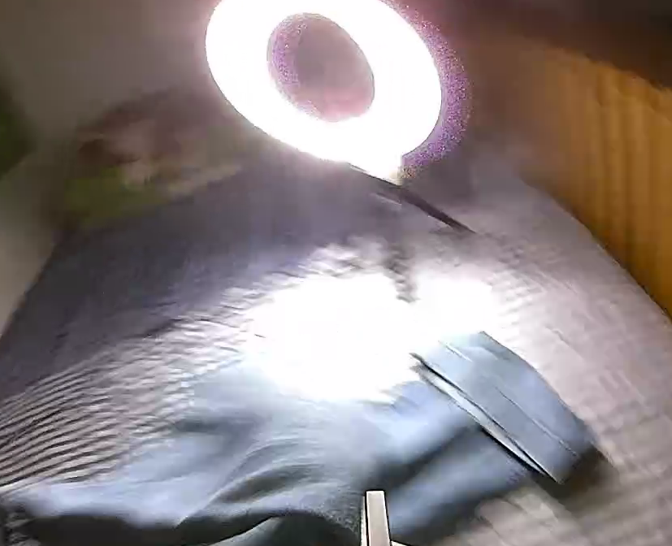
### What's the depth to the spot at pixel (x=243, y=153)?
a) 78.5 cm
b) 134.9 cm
b) 134.9 cm

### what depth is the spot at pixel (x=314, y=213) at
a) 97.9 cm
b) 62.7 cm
a) 97.9 cm

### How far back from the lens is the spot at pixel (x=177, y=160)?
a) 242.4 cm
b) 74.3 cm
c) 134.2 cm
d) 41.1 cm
c) 134.2 cm

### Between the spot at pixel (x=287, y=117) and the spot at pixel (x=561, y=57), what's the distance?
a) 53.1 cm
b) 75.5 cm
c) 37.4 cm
c) 37.4 cm

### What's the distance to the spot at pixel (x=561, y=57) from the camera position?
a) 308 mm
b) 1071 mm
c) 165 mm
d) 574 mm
d) 574 mm

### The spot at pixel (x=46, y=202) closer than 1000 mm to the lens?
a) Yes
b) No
b) No

